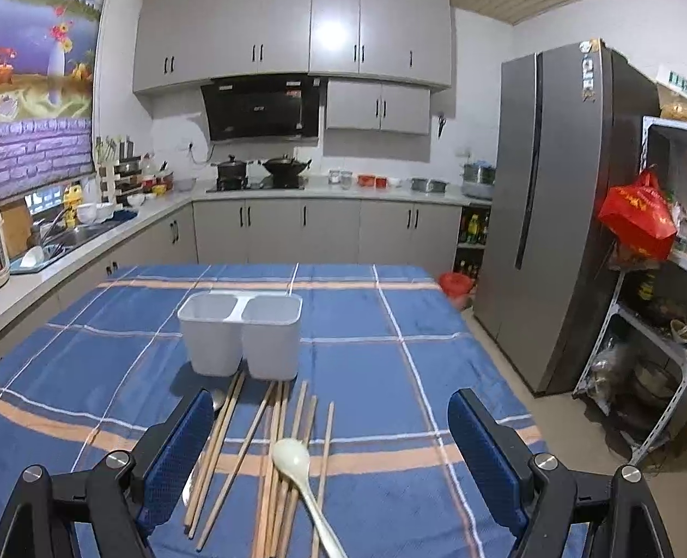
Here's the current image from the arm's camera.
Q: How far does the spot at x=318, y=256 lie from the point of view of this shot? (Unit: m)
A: 2.449 m
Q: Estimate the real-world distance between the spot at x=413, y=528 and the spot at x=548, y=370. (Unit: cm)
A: 155.2 cm
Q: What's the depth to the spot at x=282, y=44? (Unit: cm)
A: 197.7 cm
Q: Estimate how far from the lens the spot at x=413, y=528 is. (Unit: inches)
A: 9.1 in
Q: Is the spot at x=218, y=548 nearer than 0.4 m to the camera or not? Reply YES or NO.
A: YES
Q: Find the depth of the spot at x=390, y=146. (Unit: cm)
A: 269.7 cm
